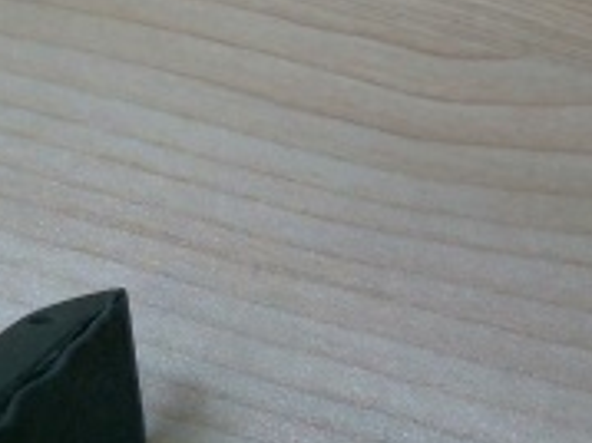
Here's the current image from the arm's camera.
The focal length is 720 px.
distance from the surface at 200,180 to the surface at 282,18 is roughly 3.7cm
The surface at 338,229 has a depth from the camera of 11.1cm.
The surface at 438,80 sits 12.3cm from the camera.
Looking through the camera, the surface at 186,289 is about 11.0cm away.
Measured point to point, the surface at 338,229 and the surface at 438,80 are 3.3cm apart.
